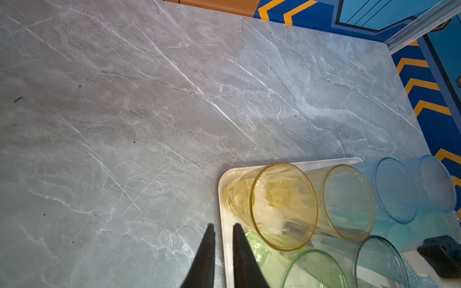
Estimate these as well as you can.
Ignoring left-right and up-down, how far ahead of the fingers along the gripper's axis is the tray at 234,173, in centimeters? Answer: 19 cm
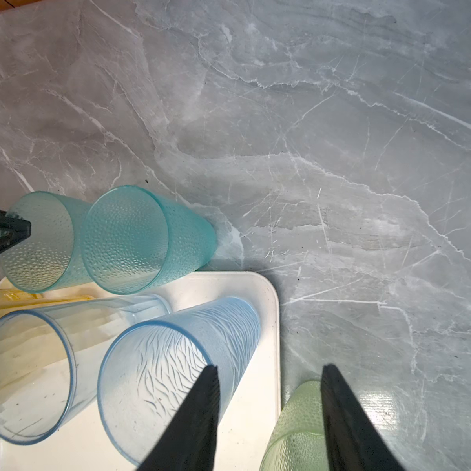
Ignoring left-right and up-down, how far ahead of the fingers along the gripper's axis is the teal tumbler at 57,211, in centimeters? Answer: 14 cm
